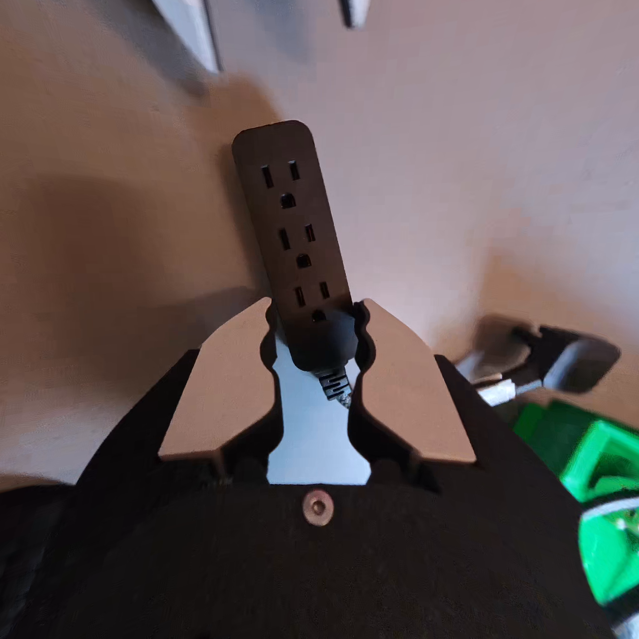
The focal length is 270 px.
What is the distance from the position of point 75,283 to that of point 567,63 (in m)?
0.31

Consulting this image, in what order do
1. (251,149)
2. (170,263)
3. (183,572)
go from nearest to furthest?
(183,572)
(251,149)
(170,263)

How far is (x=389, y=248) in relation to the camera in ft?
0.53

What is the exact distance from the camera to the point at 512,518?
5.2 cm

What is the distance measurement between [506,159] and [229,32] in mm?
169

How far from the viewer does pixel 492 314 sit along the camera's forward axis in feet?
0.59

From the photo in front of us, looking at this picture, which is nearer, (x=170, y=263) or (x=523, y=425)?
(x=170, y=263)

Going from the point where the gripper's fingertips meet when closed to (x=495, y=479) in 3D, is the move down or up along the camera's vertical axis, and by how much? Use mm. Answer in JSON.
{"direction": "down", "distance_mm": 43}

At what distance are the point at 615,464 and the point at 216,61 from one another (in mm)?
359

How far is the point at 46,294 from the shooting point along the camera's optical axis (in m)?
0.14

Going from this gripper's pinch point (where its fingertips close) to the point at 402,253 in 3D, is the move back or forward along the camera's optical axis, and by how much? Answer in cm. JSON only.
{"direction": "forward", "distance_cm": 2.0}

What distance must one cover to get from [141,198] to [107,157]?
0.02 metres

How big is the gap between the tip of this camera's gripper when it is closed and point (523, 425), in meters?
0.17

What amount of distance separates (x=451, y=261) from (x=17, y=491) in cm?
28.3

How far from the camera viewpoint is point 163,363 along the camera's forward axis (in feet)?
0.50

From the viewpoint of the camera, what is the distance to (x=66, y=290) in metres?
0.14

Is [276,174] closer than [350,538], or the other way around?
[350,538]

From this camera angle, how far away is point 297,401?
0.549 ft

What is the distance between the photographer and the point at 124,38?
0.419 feet

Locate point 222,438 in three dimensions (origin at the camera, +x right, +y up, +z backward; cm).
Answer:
(-2.4, -2.9, -6.5)

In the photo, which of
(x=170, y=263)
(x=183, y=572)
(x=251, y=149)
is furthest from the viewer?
(x=170, y=263)

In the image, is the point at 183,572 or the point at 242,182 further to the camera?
the point at 242,182

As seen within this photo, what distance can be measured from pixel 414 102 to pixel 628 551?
39.1cm

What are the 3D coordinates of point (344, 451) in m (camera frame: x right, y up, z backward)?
(0.017, -0.087, -0.177)

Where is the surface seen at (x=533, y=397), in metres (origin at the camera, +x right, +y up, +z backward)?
(0.155, -0.057, -0.194)

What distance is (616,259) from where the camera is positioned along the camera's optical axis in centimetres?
18.8

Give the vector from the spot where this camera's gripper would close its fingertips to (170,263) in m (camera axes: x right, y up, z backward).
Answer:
(-0.080, 0.022, -0.001)
